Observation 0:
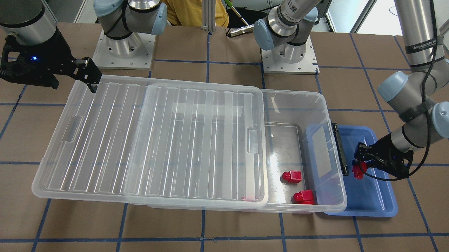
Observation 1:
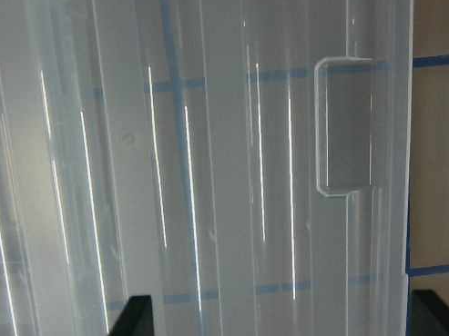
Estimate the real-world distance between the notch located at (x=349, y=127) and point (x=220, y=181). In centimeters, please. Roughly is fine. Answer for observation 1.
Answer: 15 centimeters
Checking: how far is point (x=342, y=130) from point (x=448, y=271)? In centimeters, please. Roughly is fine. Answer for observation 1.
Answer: 21 centimeters
